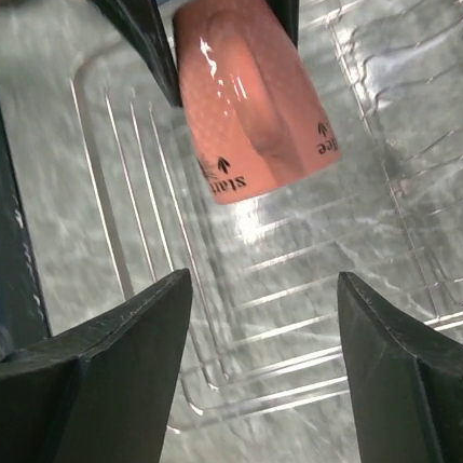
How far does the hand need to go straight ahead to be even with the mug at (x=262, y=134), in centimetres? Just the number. 4.5
